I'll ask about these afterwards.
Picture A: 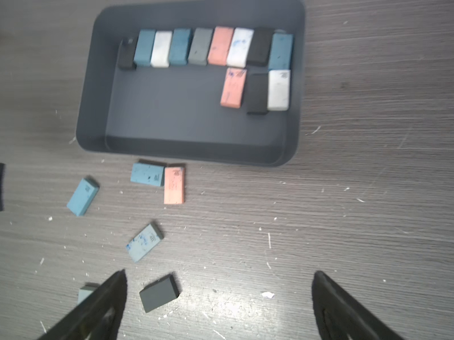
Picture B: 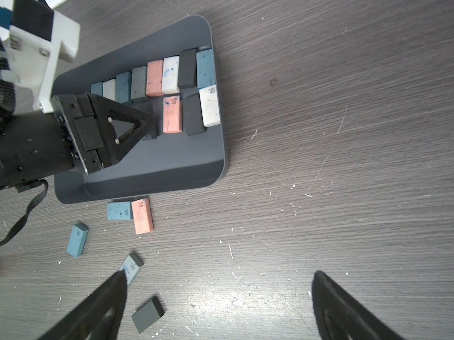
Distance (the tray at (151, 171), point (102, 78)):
16 cm.
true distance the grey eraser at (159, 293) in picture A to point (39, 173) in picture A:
25 cm.
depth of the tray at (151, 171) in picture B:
27 cm.
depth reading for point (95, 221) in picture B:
31 cm.
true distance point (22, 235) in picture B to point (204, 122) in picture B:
43 cm.
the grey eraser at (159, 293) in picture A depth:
23 cm.
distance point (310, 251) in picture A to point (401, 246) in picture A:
9 cm.
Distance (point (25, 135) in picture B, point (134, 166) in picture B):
14 cm.
